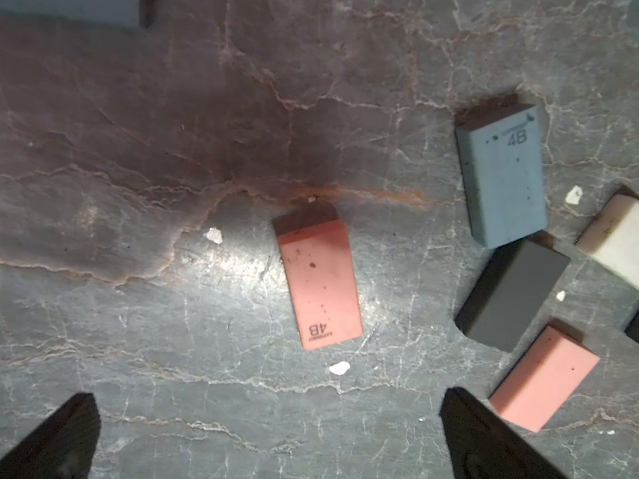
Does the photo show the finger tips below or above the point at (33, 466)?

Above.

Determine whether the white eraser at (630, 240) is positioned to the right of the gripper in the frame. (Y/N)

Y.

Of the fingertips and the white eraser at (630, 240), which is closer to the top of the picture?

The white eraser at (630, 240).

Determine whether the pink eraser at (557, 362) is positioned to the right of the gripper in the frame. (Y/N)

Y.

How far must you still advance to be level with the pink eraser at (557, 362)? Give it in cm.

4.7

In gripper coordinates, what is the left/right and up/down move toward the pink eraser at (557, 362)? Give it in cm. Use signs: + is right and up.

[12.7, -3.8]

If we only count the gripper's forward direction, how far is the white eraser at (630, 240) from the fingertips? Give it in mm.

55

